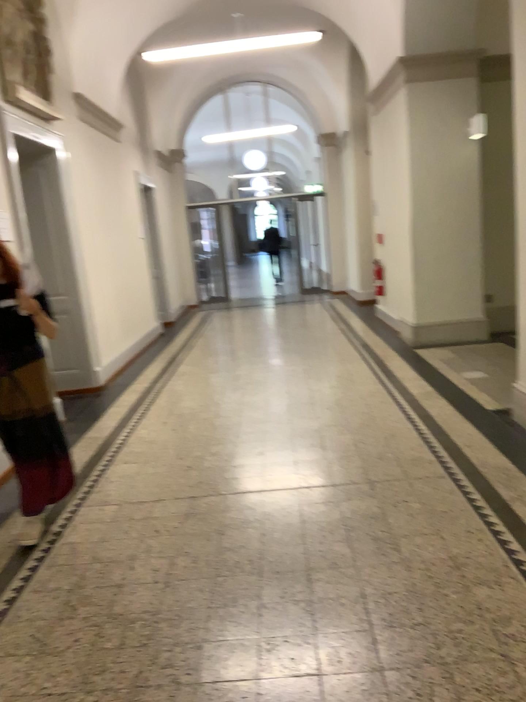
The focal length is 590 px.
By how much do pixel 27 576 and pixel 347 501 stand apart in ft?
5.14

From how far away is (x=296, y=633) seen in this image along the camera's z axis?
2.10 meters

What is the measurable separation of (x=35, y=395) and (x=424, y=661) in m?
2.21

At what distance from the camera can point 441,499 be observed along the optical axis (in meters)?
2.95

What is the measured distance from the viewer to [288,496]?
3.18 meters

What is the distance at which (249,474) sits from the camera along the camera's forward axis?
3.52 m

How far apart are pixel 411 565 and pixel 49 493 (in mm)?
1863

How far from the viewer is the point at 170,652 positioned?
6.75 feet

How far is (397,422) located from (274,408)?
107cm

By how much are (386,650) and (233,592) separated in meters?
0.66

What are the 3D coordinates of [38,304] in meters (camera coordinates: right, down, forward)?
(-1.19, -0.23, 3.10)

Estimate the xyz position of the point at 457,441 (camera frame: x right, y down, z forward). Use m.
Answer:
(1.20, 0.58, 3.66)

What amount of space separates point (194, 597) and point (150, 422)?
2.49 metres

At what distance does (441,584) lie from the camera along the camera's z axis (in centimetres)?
229

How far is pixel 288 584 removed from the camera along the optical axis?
239cm

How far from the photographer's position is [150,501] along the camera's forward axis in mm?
3273

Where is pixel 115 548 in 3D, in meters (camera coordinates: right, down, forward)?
(-0.71, 0.95, 2.80)

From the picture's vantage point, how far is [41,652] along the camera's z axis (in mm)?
2141
